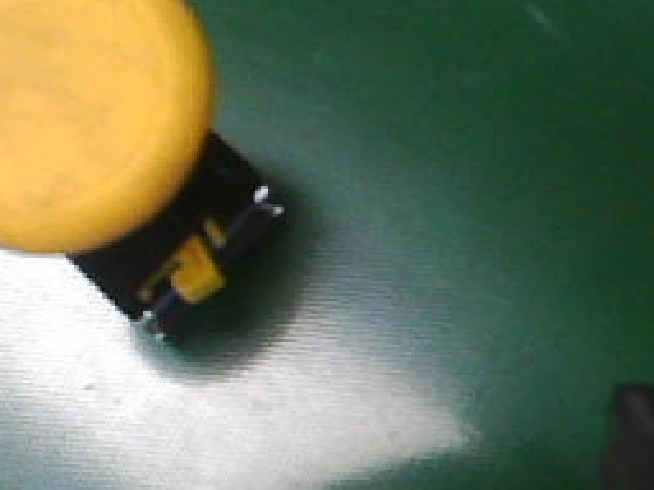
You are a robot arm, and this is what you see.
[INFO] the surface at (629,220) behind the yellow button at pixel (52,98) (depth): 2.8 in
